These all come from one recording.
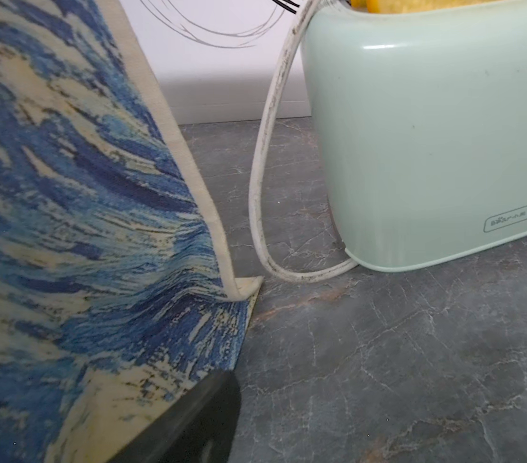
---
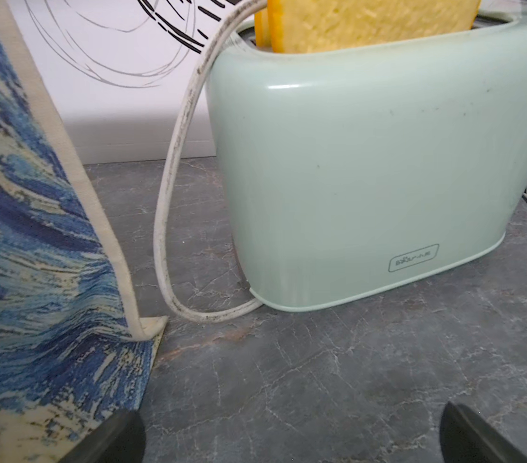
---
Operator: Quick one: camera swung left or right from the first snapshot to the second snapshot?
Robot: Right.
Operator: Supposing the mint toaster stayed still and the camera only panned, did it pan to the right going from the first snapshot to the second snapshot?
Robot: Yes.
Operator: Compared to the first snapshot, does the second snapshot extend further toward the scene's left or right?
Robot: Right.
